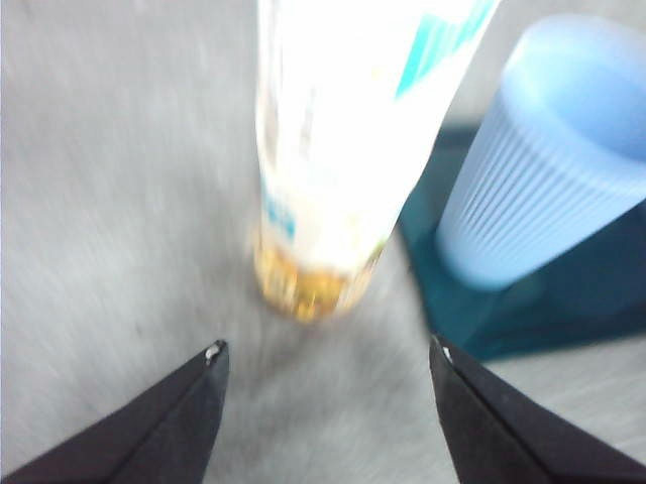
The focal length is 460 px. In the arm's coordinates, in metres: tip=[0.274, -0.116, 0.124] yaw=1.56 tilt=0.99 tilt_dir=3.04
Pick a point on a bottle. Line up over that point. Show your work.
Bottle: pixel (359, 78)
Spot straight below the gripper: (302, 443)
Offset right in the image ~ -0.001 m
Offset up in the image ~ 0.047 m
Image right, in the arm's axes = (cos(yaw), sin(yaw)) = (cos(1.56), sin(1.56)) = (0.011, 1.000)
Image up, in the arm's axes = (-sin(yaw), cos(yaw)) = (-1.000, 0.011)
Move = offset right * image right + offset up * image up = -0.001 * (0.011, 1.000) + 0.047 * (-1.000, 0.011) = (-0.047, 0.000) m
New position = tip + move = (0.274, -0.116) + (-0.047, 0.000) = (0.227, -0.116) m
Length of the move = sqrt((-0.047)**2 + 0.000**2) = 0.047 m
Lined up already (within 0.02 m)? 0.047 >= 0.02, so no
